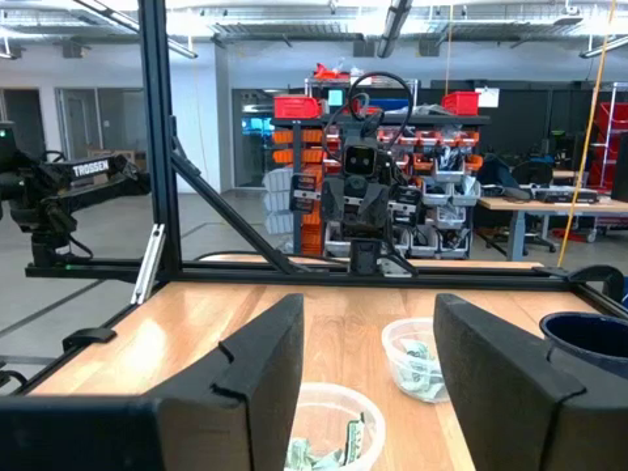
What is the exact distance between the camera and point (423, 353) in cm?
46.4

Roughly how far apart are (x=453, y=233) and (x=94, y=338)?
7.058ft

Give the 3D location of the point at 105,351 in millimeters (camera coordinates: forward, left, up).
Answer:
(524, 256, -142)

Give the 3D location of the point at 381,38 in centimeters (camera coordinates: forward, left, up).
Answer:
(503.4, -81.1, 235.8)

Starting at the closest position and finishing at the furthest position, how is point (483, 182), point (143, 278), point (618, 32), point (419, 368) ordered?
point (419, 368), point (143, 278), point (483, 182), point (618, 32)

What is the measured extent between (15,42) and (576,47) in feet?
22.010

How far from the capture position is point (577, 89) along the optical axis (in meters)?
4.202

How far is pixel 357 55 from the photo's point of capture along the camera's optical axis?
515.1 centimetres

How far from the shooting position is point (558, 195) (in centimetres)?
227.7

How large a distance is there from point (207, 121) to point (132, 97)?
0.985m

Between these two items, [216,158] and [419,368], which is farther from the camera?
[216,158]

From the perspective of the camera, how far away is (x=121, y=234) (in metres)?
3.940

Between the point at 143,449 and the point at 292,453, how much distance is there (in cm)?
33.6

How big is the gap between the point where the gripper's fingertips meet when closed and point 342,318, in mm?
523

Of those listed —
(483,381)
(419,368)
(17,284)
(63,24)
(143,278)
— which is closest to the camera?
(483,381)

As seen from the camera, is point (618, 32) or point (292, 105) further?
point (618, 32)

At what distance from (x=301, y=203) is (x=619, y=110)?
3.554 metres

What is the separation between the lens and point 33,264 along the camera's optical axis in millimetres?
807

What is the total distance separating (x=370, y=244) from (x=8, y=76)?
6326 millimetres

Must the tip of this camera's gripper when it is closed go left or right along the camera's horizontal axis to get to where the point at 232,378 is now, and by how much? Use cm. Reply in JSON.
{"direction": "left", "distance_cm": 2.6}

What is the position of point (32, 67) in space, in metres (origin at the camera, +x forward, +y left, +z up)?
(5.305, 3.492, 2.085)

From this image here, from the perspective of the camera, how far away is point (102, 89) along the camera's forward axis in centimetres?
533.8

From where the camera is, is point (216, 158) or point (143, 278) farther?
point (216, 158)

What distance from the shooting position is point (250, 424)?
0.060 m

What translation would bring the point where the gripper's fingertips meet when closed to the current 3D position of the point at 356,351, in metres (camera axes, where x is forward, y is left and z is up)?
(0.415, -0.040, -0.125)

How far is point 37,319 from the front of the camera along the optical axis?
2704 millimetres

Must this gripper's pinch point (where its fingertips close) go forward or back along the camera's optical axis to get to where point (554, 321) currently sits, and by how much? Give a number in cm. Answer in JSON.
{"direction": "forward", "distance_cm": 30.3}
